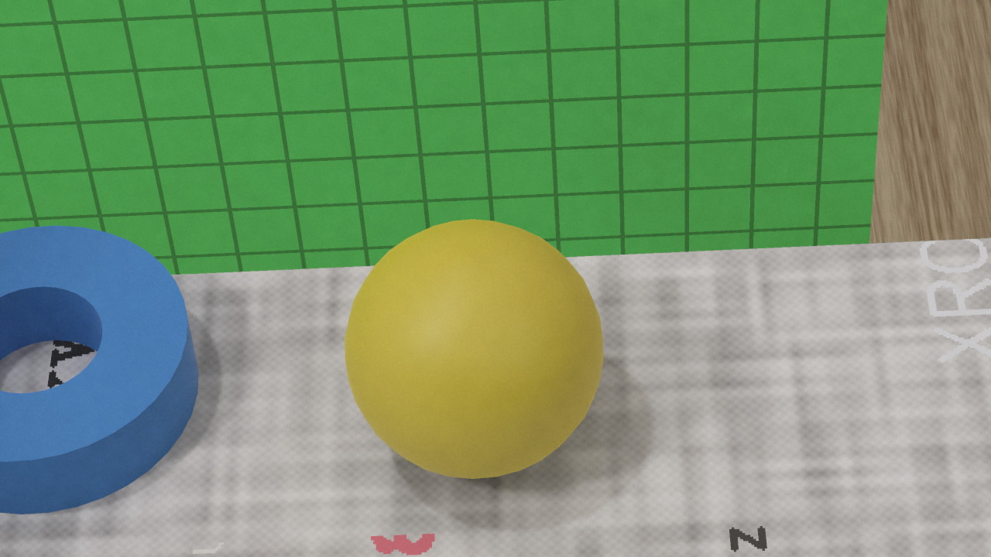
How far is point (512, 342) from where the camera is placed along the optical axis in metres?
0.56

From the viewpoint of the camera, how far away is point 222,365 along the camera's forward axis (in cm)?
62.7

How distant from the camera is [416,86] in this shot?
1.08 m

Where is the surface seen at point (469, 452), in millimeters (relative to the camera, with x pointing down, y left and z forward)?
(37, 6, 570)

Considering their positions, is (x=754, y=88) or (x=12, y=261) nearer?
(x=12, y=261)

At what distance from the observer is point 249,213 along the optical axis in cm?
113.9

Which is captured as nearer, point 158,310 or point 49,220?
point 158,310

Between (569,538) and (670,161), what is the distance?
544 mm

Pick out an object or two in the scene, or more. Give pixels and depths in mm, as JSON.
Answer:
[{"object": "ball", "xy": [474, 349], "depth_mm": 560}]

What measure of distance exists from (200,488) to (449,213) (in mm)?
545

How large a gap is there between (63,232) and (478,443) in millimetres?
125

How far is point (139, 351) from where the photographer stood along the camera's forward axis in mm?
606

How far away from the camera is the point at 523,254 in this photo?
1.878ft

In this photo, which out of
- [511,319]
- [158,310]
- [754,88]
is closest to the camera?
[511,319]

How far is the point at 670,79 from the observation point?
1084 mm

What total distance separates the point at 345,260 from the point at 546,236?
0.288ft

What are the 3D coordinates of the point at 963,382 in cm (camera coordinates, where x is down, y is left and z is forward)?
(2.4, -10.7, 61.2)

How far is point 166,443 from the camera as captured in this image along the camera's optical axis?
608mm
